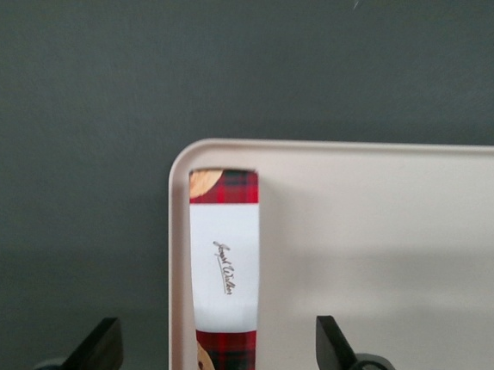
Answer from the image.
**Question:** Give the fingertip-relative position of the red cookie box located at <225, 292>, gripper frame.
**Answer:** right: 0.4 cm / up: 0.5 cm / forward: 1.8 cm

